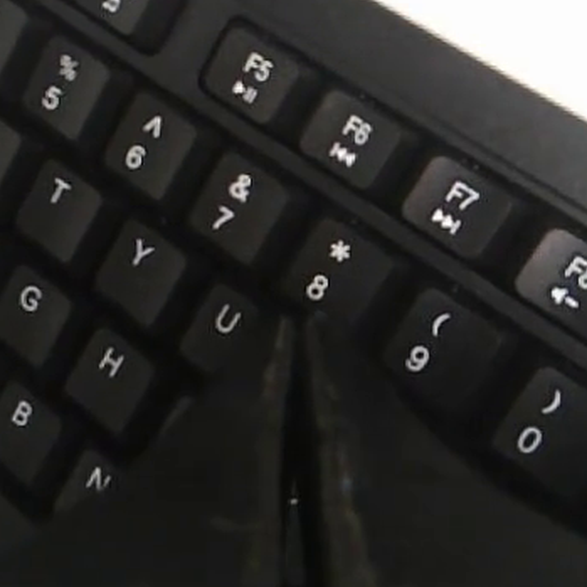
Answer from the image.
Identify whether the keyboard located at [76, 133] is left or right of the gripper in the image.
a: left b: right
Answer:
a
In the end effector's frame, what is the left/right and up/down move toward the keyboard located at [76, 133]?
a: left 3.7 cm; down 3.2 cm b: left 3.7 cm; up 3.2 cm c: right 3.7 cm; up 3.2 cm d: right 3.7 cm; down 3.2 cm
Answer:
b
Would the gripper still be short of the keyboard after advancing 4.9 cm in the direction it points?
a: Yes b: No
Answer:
b
